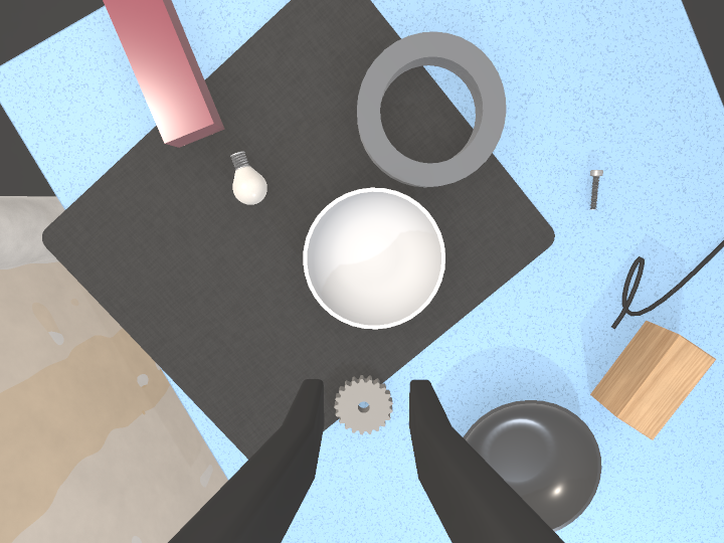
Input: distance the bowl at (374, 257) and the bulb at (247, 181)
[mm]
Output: 115 millimeters.
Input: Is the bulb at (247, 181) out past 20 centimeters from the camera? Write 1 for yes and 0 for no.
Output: 1
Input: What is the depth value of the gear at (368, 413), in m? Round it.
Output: 0.41 meters.
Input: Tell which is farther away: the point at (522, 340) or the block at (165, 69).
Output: The point at (522, 340).
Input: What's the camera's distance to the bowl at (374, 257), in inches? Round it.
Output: 16 inches.
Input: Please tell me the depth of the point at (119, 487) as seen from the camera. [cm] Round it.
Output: 74 centimeters.
